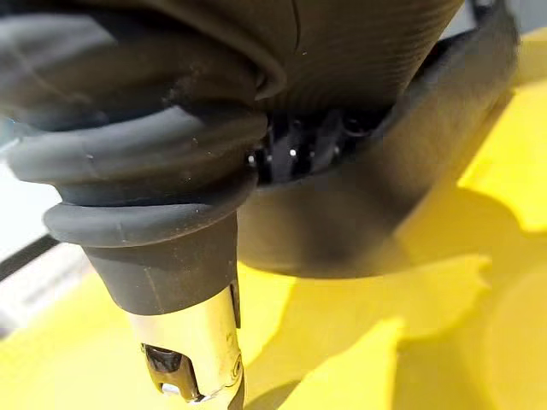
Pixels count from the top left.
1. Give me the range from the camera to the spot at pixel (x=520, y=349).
Looks like 10.1 cm.
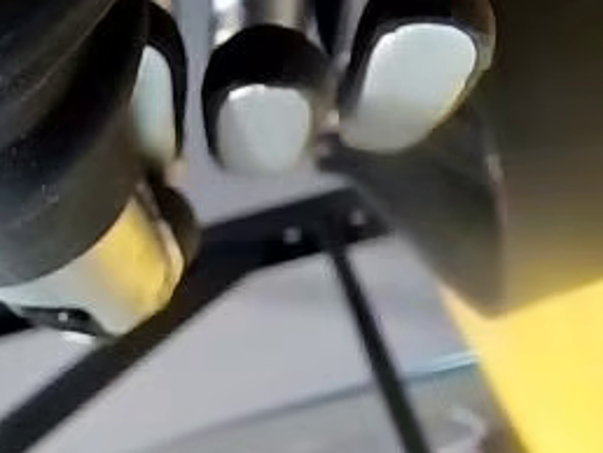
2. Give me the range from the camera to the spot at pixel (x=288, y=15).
Looks like 11.5 cm.
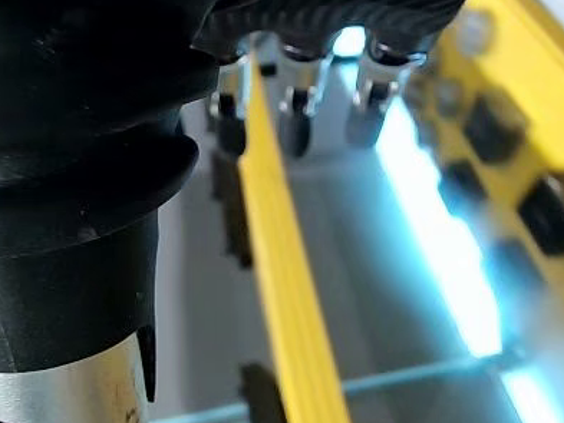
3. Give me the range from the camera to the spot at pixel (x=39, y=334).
Looks like 6.9 cm.
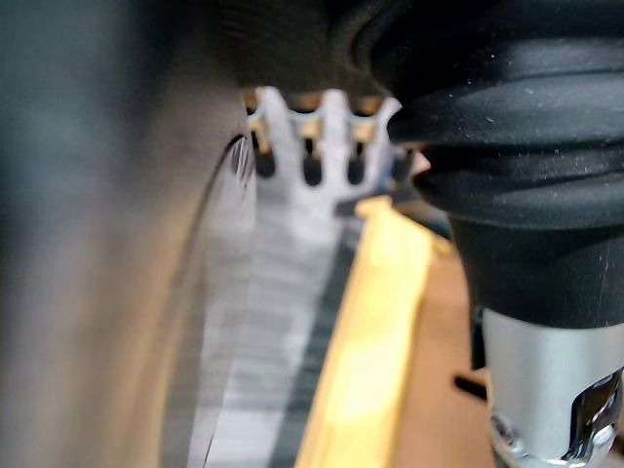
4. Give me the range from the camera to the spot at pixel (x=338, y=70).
Looks like 8.1 cm.
